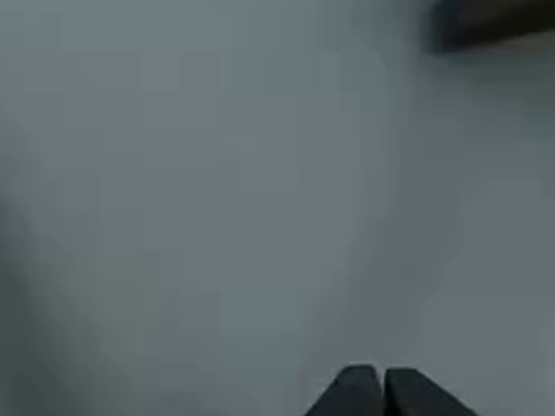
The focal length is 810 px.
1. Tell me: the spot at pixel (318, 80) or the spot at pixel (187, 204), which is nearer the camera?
Of the spot at pixel (187, 204) and the spot at pixel (318, 80), the one nearer the lens is the spot at pixel (187, 204).
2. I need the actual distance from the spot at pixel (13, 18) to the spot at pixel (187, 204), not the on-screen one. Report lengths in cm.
The Euclidean distance from the spot at pixel (13, 18) to the spot at pixel (187, 204) measures 6 centimeters.
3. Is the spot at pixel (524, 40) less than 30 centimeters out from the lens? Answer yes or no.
Yes.
